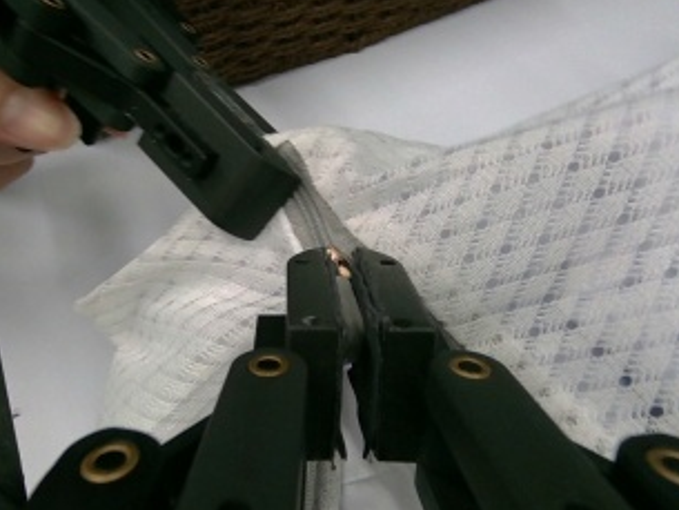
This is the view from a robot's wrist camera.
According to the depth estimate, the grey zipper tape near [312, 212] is 12.4 centimetres from the camera.
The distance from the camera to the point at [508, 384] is 6.7 centimetres.
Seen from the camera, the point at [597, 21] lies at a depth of 35.9 centimetres.
